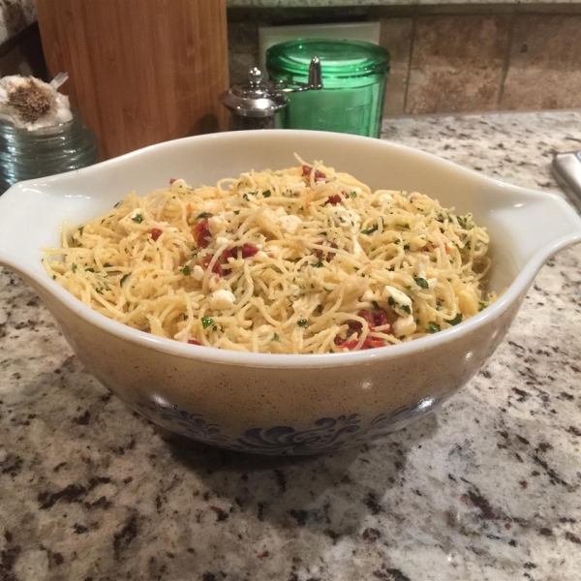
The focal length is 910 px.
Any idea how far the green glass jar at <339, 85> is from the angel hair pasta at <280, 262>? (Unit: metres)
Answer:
0.299 metres
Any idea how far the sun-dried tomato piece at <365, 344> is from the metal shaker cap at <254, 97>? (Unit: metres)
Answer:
0.296 metres
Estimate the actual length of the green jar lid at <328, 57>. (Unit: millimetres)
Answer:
105 millimetres
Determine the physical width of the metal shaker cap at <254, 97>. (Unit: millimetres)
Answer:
51 millimetres
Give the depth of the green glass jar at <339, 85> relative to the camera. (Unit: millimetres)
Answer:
756 millimetres
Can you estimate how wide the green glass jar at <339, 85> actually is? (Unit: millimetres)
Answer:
103 millimetres
